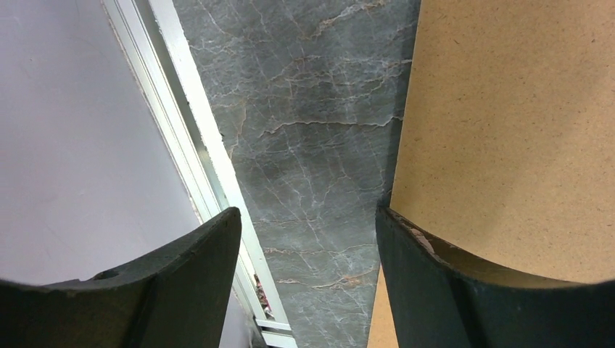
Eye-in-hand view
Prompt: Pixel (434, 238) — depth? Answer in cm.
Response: 10.1cm, roughly.

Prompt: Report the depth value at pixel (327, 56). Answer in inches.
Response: The camera is 4.7in from pixel (327, 56).

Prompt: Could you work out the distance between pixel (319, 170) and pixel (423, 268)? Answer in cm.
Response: approx 7.1cm

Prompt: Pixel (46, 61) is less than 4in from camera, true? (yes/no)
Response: no

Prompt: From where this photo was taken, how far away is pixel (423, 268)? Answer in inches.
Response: That's 3.5in.

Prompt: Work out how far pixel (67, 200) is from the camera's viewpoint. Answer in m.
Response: The depth is 0.164m.

